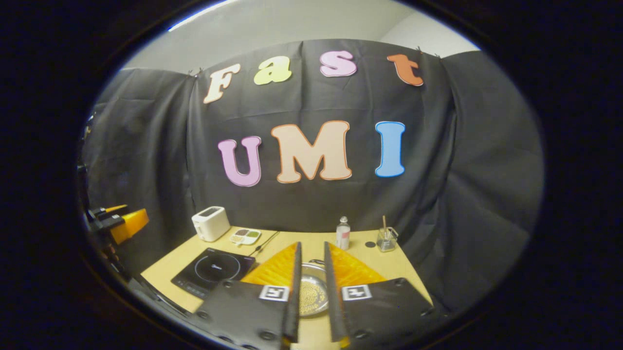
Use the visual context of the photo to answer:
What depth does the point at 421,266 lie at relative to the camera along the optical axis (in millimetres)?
688

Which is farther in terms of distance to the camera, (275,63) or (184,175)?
(184,175)

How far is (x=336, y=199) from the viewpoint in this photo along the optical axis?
2.581ft

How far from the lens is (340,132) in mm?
716

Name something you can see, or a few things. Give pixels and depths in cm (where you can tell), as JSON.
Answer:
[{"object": "table", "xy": [379, 264], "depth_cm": 50.2}, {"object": "pot", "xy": [311, 299]}]

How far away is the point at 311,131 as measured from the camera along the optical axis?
72.5cm

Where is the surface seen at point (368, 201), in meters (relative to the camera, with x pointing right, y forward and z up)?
(0.293, 0.775, -0.139)

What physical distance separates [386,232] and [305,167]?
0.532 m

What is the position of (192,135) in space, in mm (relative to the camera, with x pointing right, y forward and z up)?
(-758, 731, 310)

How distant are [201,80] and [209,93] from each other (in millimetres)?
199

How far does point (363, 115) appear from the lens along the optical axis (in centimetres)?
68.1

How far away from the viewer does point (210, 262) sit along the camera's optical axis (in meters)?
0.449

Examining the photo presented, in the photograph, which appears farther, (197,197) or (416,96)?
(197,197)

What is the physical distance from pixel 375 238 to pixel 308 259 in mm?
356

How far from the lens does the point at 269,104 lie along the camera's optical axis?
68.9 centimetres

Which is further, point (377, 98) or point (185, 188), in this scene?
point (185, 188)

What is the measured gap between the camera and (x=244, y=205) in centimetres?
82.0

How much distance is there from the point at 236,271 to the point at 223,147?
0.695m
